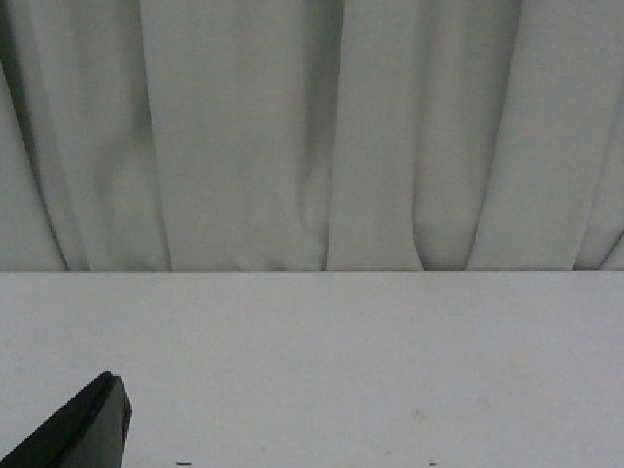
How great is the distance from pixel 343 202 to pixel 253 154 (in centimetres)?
8.5

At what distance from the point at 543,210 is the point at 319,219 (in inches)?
7.42

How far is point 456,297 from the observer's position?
558 millimetres

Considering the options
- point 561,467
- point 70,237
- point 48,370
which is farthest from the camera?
point 70,237

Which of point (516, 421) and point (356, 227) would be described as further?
point (356, 227)

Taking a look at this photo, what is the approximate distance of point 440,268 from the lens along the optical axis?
0.592 meters

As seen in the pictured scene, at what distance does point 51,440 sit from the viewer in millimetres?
81

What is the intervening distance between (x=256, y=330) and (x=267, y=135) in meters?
0.159

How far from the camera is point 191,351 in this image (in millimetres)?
499

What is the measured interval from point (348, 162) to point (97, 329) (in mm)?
249

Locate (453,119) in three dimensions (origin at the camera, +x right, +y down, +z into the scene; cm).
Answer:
(11.0, -8.9, 49.4)

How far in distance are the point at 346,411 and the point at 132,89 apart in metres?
0.291

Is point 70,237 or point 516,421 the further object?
point 70,237

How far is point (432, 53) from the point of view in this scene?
1.506 feet

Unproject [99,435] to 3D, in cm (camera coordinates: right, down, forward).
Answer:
(-3.0, 2.8, 8.8)

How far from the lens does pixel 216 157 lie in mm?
507

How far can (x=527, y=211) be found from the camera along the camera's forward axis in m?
0.533

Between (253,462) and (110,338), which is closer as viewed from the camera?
(253,462)

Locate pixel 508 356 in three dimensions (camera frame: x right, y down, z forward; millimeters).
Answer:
(153, 95, 492)

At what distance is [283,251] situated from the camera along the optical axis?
0.578 m

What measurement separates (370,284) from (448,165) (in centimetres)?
13.0

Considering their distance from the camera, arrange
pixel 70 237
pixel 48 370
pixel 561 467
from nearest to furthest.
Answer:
1. pixel 561 467
2. pixel 48 370
3. pixel 70 237

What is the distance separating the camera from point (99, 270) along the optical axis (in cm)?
59.3
